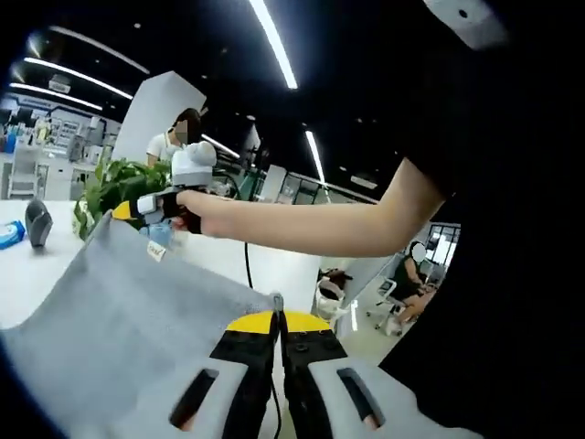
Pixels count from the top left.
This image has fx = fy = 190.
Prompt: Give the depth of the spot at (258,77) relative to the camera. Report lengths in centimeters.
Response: 236.6 cm

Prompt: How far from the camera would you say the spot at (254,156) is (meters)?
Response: 1.836 m

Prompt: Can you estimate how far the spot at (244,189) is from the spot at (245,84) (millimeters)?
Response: 2188 mm

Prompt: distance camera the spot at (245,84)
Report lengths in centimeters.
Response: 259.7 cm

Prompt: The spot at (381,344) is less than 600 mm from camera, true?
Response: No

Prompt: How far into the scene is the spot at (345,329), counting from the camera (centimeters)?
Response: 75.6 cm

